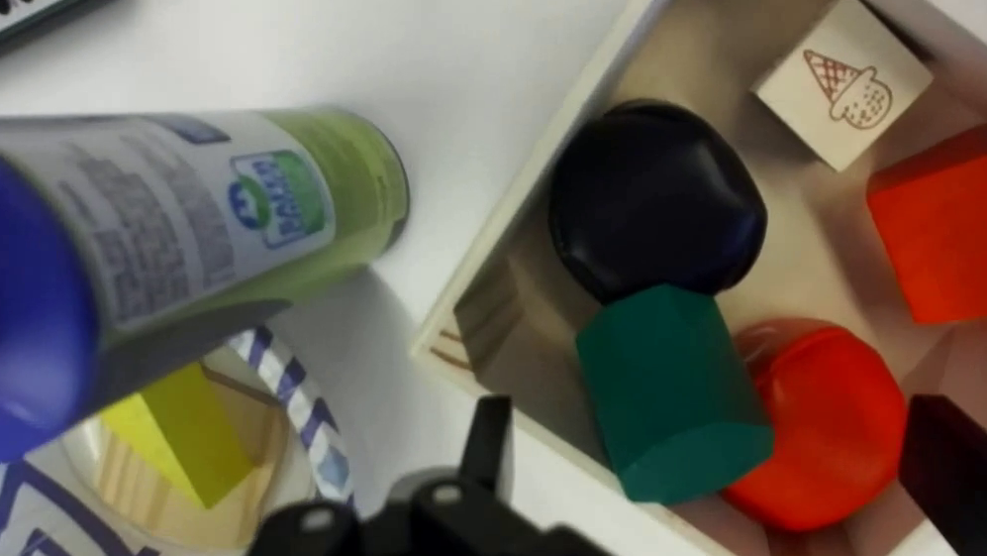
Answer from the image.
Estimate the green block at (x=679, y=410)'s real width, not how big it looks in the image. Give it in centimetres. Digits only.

3.5

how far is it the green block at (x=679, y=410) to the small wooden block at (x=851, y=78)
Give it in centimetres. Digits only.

9.1

